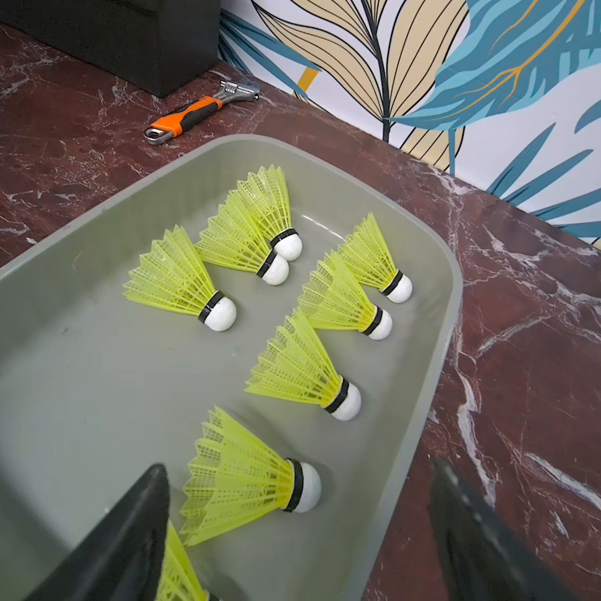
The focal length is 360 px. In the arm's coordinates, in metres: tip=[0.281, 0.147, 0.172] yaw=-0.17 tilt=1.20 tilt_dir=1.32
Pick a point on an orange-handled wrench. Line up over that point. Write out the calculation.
Orange-handled wrench: pixel (184, 118)
Going straight down, the gripper lands at: (241, 557)
Gap right in the picture ≈ -0.118 m
Gap up in the picture ≈ 0.396 m
Picture right, in the arm's axes = (cos(yaw), sin(yaw)) = (cos(-0.17), sin(-0.17)) = (0.986, -0.169)
Picture up, in the arm's axes = (-sin(yaw), cos(yaw)) = (0.169, 0.986)
Move = gap right · picture right + gap up · picture up = -0.118 · (0.986, -0.169) + 0.396 · (0.169, 0.986) = (-0.049, 0.410) m
New position = tip + move = (0.281, 0.147) + (-0.049, 0.410) = (0.232, 0.557) m
Length of the move = √((-0.049)² + 0.410²) = 0.413 m
Already lined up (within 0.02 m)? 0.413 ≥ 0.02, so no
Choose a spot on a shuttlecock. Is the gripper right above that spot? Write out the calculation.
Shuttlecock: pixel (169, 283)
Going straight down, the gripper lands at: (241, 557)
Gap right in the picture ≈ -0.074 m
Gap up in the picture ≈ 0.145 m
Picture right, in the arm's axes = (cos(yaw), sin(yaw)) = (cos(-0.17), sin(-0.17)) = (0.986, -0.169)
Picture up, in the arm's axes = (-sin(yaw), cos(yaw)) = (0.169, 0.986)
Move = gap right · picture right + gap up · picture up = -0.074 · (0.986, -0.169) + 0.145 · (0.169, 0.986) = (-0.048, 0.155) m
New position = tip + move = (0.281, 0.147) + (-0.048, 0.155) = (0.233, 0.302) m
Length of the move = √((-0.048)² + 0.155²) = 0.162 m
Lined up (within 0.02 m)? 0.162 ≥ 0.02, so no
